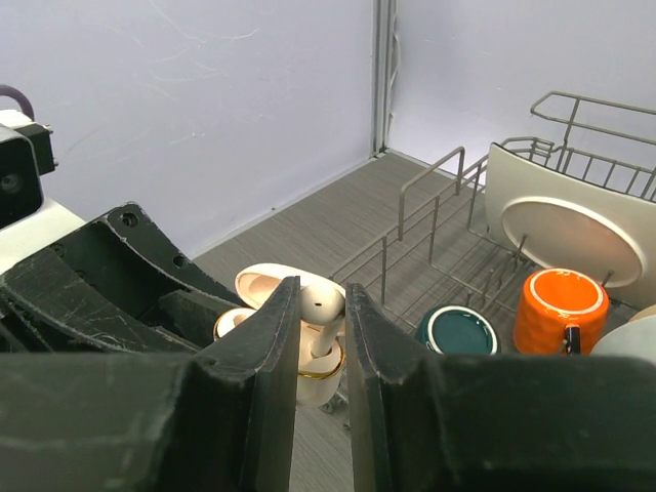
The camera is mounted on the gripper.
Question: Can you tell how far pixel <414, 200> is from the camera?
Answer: approx. 30.3 inches

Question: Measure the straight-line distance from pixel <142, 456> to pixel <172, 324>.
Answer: approx. 7.3 inches

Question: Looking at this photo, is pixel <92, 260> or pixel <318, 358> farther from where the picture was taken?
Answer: pixel <92, 260>

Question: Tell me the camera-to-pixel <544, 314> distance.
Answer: approx. 16.2 inches

